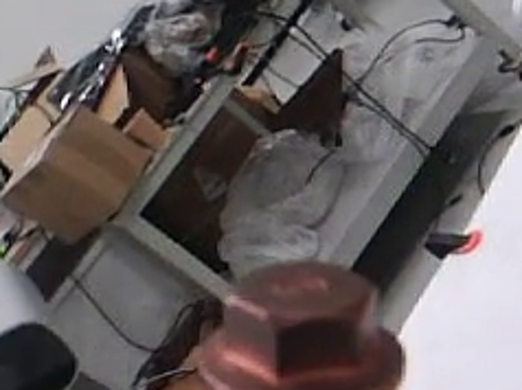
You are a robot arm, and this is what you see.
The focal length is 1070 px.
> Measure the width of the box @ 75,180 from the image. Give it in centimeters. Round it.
20 cm
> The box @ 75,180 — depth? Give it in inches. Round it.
84 in
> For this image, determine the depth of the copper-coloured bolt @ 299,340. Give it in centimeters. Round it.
10 cm
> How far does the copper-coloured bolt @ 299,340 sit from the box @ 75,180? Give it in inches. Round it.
82 in
